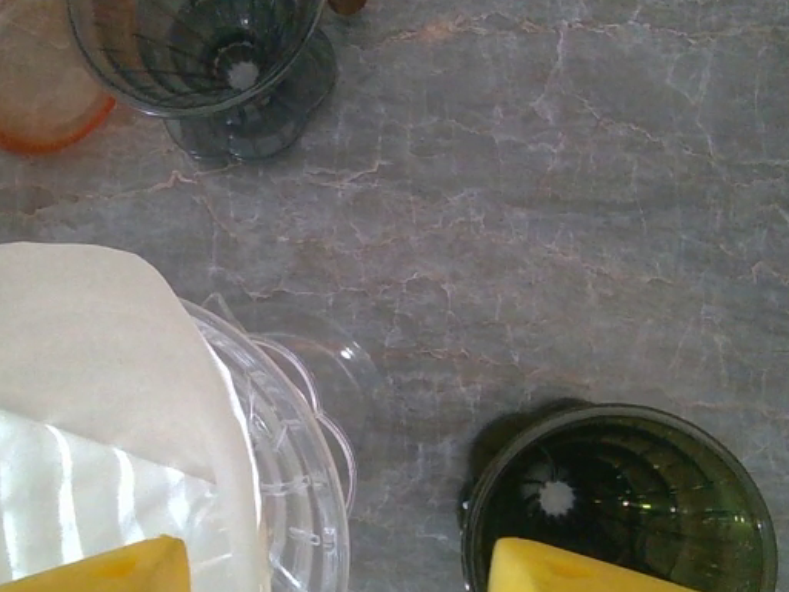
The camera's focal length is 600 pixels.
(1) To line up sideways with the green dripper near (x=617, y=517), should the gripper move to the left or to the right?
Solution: right
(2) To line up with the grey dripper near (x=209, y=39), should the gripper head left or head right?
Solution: left
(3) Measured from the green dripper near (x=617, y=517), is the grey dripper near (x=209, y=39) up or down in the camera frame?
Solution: up
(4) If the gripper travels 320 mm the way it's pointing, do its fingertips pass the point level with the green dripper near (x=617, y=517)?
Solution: yes
